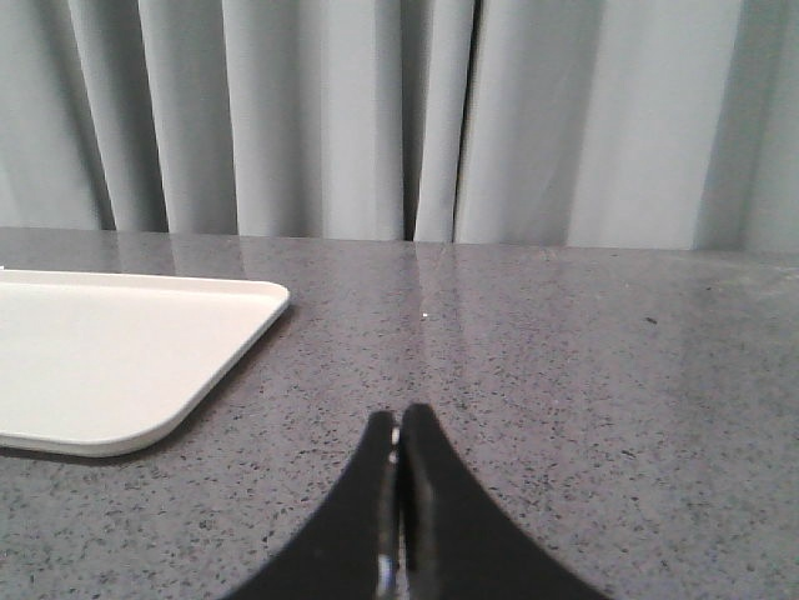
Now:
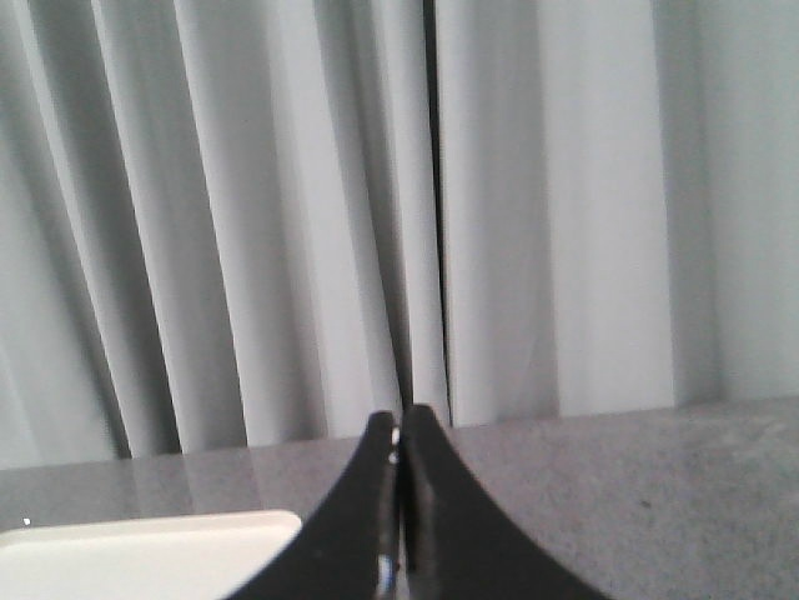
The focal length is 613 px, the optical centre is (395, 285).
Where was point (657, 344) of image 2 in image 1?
[689, 179]
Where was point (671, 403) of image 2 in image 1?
[688, 245]
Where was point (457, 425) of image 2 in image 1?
[459, 241]
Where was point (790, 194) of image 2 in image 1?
out of view
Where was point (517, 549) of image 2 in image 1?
on the gripper
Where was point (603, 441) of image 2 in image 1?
[612, 269]
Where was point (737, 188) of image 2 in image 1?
out of view
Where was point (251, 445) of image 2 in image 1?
[242, 234]
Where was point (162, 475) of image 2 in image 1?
[147, 247]
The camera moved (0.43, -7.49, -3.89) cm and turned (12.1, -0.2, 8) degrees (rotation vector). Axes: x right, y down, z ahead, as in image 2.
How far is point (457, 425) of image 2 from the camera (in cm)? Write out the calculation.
Match in image 1: (459, 241)
Lens distortion: small
Corrected for the turn = (459, 241) rotated by (-12.1, 0.2, -8) degrees = (464, 362)
Disparity in y = 362 - 425 = -63 px
Pixels from centre = 362 - 285 = 77 px
Depth = (focal length * move down - pixels from centre * move ahead) / disparity = (613 * (-7.49) - 77 * (-3.89)) / (-63) = (-4591.37 - (-299.53)) / (-63) = -4291.84 / (-63) = 68.1 cm
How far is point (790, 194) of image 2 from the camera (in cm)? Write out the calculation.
Match in image 1: out of view, so can't triangulate
Depth by eye ≈ 63.4 cm
